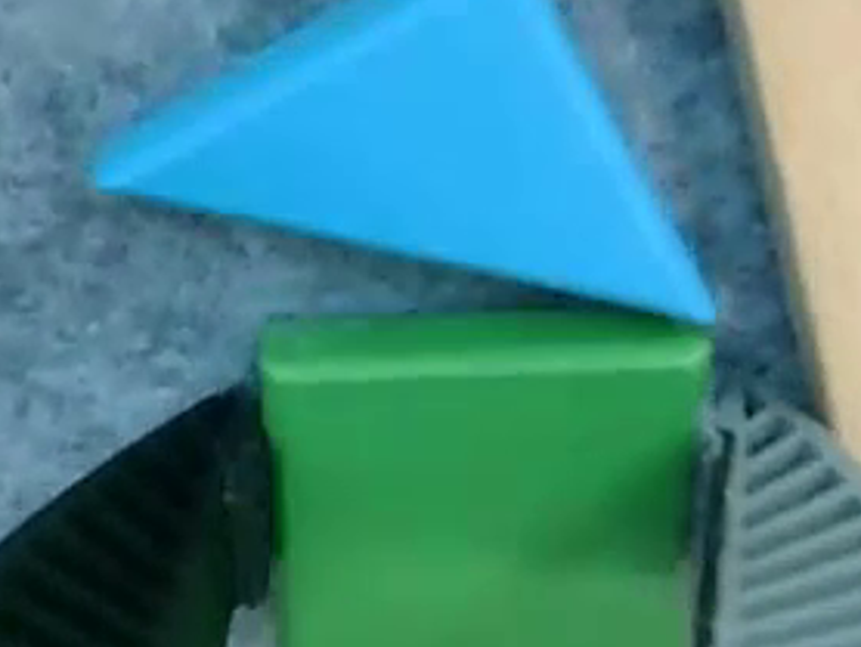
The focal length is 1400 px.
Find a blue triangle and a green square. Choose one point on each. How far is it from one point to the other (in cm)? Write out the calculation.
Blue triangle: at (425, 122), depth ≈ 9.7 cm
Green square: at (481, 468), depth ≈ 11.2 cm
Gap across the image ≈ 2.7 cm
Depth gap = 11.2 - 9.7 = 1.5 cm
Total distance = sqrt(gap across the image^2 + depth gap^2) = sqrt(2.7^2 + 1.5^2) = 3.1 cm
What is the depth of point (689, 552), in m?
0.116
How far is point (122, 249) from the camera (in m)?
0.111
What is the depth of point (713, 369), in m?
0.116
